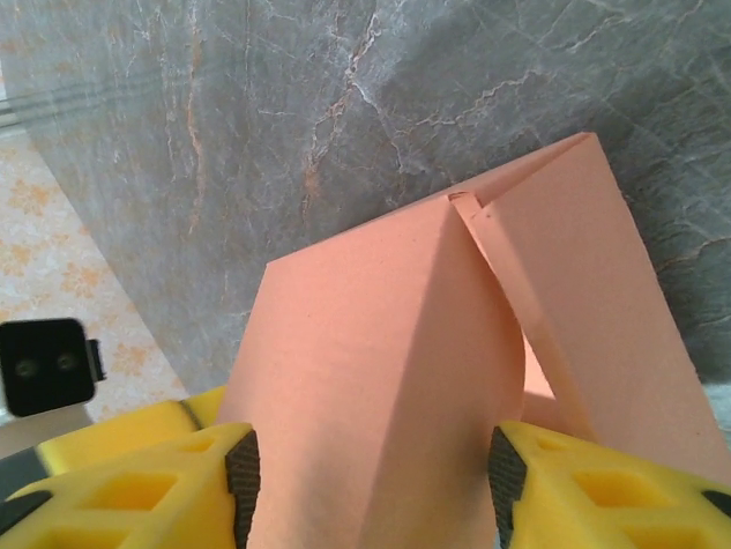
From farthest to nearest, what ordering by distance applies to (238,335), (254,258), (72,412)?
(238,335), (254,258), (72,412)

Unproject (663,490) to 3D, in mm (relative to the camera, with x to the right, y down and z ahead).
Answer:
(42, 30, 62)

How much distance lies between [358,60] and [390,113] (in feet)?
0.077

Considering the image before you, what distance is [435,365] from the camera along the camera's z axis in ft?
0.293

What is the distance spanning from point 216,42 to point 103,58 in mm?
164

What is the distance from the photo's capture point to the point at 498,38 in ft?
0.426

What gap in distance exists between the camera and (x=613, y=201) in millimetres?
108

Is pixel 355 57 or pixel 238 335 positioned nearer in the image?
pixel 355 57

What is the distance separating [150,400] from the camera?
0.713 meters

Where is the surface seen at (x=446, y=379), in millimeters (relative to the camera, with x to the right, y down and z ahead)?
(16, 21, 90)

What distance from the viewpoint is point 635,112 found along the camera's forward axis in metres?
0.115

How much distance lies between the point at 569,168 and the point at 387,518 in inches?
3.21

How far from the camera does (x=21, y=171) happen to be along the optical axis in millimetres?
675

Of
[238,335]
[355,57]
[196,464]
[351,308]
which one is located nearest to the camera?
[196,464]

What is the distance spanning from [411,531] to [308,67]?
17.4 centimetres

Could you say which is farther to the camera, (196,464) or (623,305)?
(623,305)

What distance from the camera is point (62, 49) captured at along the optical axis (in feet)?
1.244

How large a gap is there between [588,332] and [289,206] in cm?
18.5

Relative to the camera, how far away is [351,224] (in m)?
0.218

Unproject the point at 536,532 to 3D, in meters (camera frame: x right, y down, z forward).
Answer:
(0.026, 0.039, 0.068)

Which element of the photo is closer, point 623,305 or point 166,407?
point 623,305

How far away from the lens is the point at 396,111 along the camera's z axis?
0.168 meters
